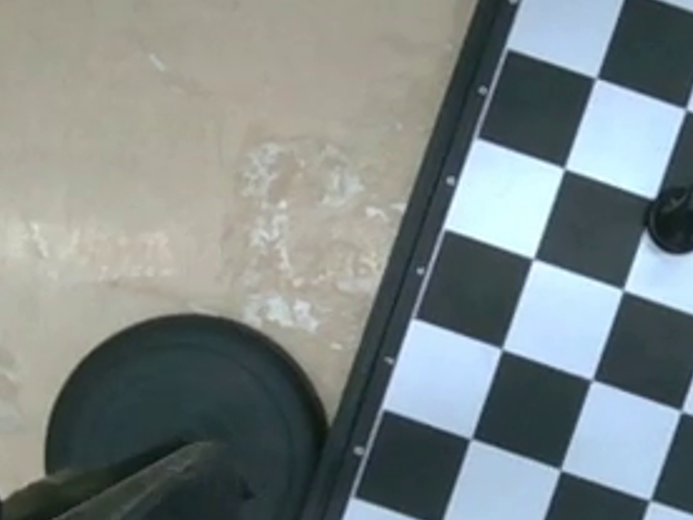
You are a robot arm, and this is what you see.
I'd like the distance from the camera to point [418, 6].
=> 43.6cm.
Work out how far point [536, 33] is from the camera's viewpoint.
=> 40.7cm.
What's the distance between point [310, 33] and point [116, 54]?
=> 7.7cm.
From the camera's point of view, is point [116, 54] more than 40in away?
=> No.
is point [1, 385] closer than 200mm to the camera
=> No.
